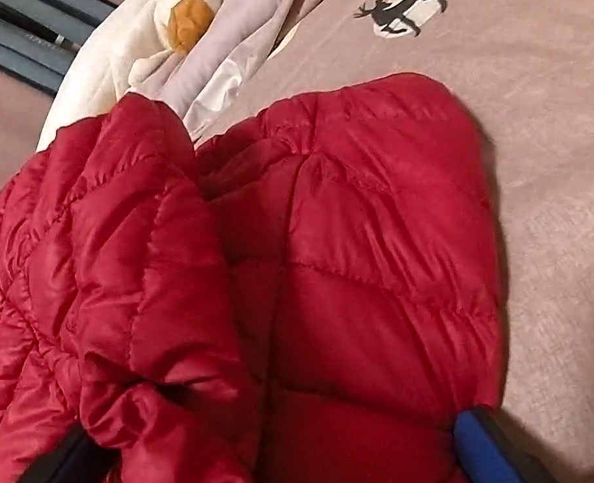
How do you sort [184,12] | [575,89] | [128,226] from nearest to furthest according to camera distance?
[128,226]
[575,89]
[184,12]

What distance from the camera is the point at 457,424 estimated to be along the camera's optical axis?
9.3 cm

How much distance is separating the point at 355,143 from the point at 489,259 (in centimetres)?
6.1

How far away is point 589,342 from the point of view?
0.08 meters

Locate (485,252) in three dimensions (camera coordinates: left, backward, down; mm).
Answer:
(-55, -109, 2)

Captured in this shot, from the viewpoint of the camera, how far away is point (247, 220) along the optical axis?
127 millimetres

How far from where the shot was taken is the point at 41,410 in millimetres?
92

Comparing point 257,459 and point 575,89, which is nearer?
point 257,459

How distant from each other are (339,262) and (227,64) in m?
0.40

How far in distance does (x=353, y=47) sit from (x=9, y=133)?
146.4cm

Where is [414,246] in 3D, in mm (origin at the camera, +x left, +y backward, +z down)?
(-34, -115, 1)

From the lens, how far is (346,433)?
91 mm

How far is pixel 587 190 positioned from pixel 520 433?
7.5 centimetres

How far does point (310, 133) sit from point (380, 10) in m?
0.18

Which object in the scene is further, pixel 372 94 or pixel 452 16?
pixel 452 16

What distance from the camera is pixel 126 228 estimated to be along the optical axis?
94 mm

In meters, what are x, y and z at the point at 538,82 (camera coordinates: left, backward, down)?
(-0.095, -0.130, -0.067)

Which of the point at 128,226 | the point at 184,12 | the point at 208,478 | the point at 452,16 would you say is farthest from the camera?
the point at 184,12

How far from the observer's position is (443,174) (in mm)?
121

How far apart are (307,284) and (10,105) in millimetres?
1528

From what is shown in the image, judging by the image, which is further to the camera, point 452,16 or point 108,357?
point 452,16

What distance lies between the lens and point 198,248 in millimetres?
98

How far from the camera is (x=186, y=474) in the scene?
6.5 centimetres
